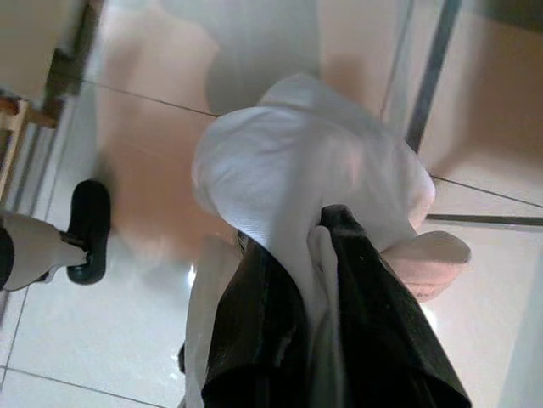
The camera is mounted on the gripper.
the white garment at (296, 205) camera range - 7.6 cm
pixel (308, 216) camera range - 7.5 cm
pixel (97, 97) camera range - 61.6 cm
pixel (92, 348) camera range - 62.6 cm
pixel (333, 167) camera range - 10.8 cm
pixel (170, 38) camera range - 62.3 cm
